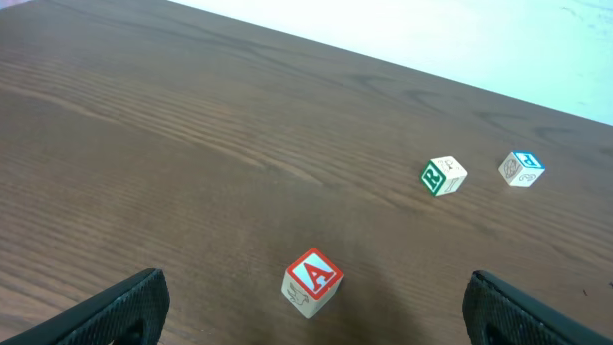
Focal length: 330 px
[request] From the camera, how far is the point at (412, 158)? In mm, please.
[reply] 382 mm
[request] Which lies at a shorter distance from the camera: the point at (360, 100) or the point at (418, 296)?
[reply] the point at (418, 296)
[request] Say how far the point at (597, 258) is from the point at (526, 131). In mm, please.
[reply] 224 mm
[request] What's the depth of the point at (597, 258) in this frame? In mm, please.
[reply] 316 mm
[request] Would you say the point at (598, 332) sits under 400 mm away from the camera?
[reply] yep
